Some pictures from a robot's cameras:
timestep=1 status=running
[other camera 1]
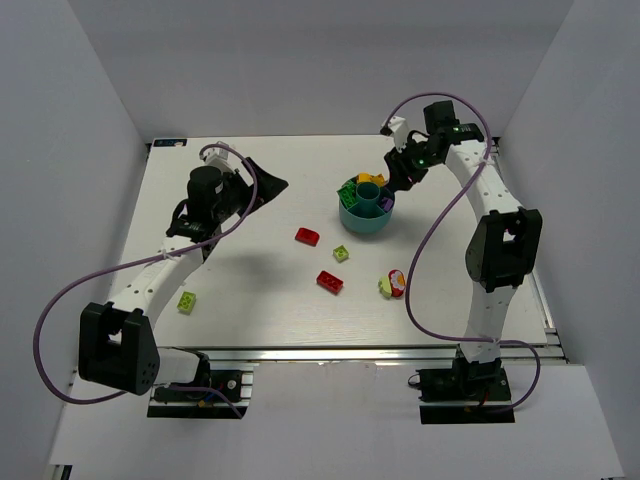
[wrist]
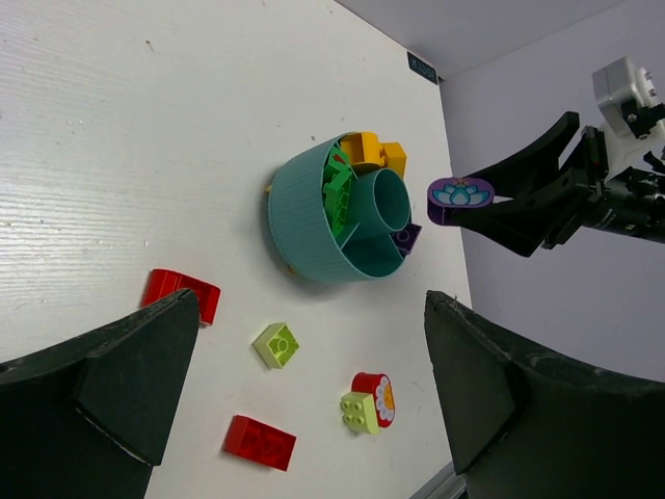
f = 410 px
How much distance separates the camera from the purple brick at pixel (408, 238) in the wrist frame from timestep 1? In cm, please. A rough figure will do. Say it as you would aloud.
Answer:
Forty-four centimetres.
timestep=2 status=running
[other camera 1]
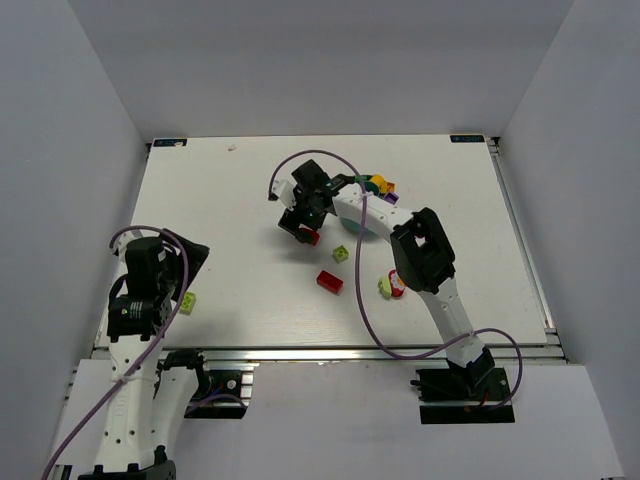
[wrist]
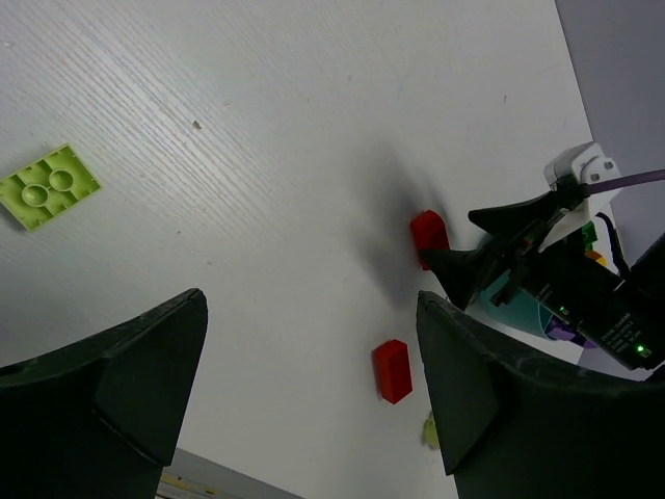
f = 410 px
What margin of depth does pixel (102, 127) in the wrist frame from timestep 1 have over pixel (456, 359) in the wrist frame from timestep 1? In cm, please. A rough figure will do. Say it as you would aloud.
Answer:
Twenty-one centimetres.
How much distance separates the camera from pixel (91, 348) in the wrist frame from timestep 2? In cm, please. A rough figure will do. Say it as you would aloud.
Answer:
Nine centimetres.
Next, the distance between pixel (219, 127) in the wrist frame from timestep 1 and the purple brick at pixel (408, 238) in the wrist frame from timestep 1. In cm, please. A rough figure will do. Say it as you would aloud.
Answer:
Twenty-three centimetres.
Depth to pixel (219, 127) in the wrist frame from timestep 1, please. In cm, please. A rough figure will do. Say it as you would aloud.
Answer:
Forty centimetres.
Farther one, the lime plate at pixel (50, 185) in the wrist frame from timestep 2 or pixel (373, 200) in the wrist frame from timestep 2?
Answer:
Pixel (373, 200) in the wrist frame from timestep 2.
